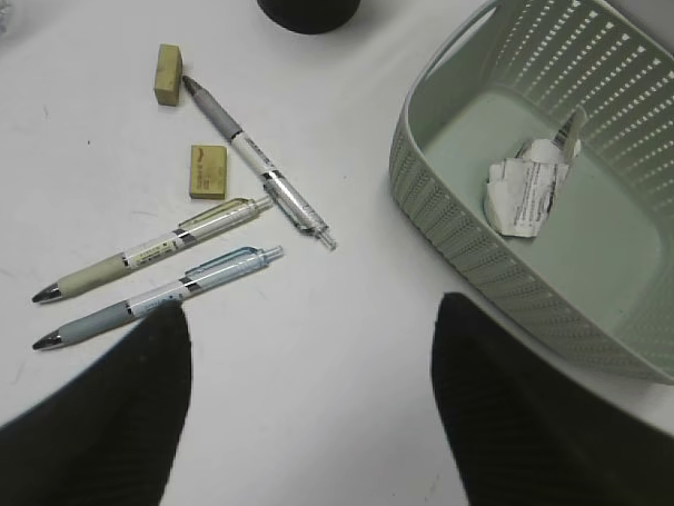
Measured at the fingertips, my distance to the bottle seen at column 307, row 7 is 28.7 centimeters.
Measured from the fingertips in the gripper frame, the basket seen at column 544, row 51 lies 14.9 centimeters right, 3.0 centimeters up and 25.5 centimeters forward.
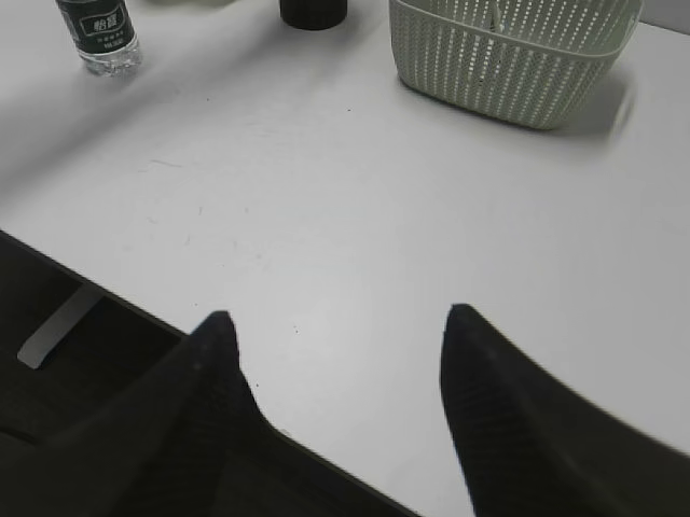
Measured at the fingertips, my distance to the basket seen at column 519, row 61 is 38.5 centimeters.
